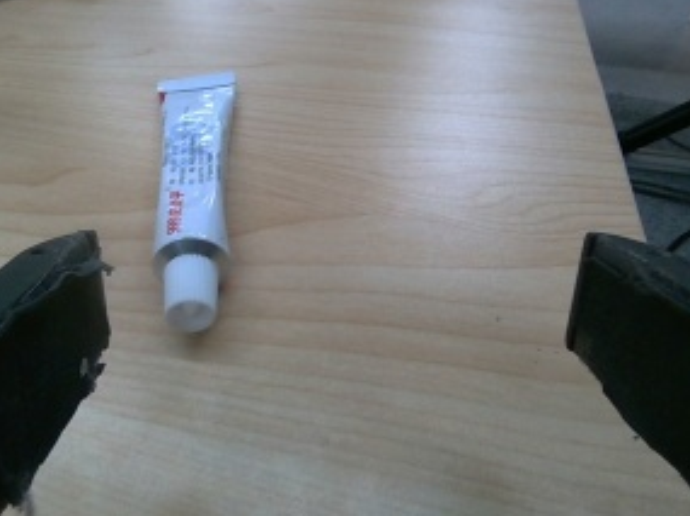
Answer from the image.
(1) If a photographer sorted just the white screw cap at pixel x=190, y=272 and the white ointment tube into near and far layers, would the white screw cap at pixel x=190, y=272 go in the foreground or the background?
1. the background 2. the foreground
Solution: 2
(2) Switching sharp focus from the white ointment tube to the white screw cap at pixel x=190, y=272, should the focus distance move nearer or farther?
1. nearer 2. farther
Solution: 1
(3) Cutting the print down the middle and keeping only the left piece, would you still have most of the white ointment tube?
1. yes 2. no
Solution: 1
